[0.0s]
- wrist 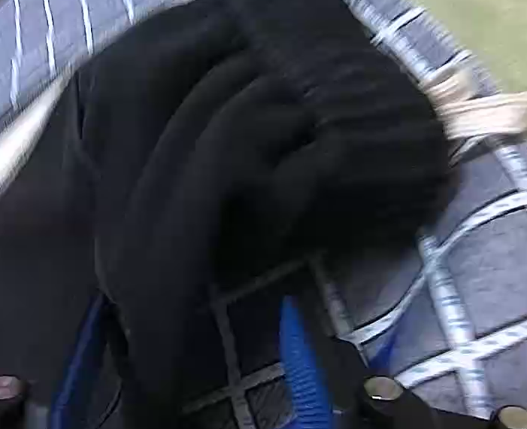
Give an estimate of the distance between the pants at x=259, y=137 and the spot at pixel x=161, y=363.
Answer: 7.2 centimetres
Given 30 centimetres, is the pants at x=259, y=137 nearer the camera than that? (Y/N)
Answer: Y
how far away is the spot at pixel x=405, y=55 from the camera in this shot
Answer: 20.4 centimetres
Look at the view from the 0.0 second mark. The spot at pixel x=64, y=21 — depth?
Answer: 39.1 centimetres
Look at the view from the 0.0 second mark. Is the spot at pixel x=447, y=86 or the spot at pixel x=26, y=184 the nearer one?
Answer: The spot at pixel x=447, y=86
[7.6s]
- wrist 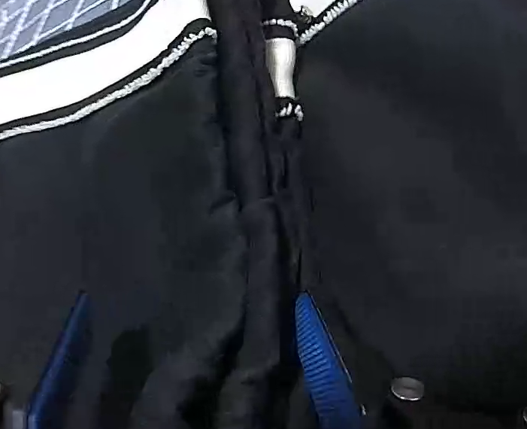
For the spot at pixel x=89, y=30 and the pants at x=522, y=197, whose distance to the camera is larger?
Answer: The spot at pixel x=89, y=30
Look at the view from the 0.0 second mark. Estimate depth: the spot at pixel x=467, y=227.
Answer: 15.4 centimetres
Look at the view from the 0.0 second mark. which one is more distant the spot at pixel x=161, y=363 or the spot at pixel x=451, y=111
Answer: The spot at pixel x=451, y=111
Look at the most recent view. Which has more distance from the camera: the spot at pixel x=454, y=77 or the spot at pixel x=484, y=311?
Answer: The spot at pixel x=454, y=77
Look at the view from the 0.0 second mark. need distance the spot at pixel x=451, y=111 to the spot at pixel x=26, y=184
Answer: 22.2 centimetres
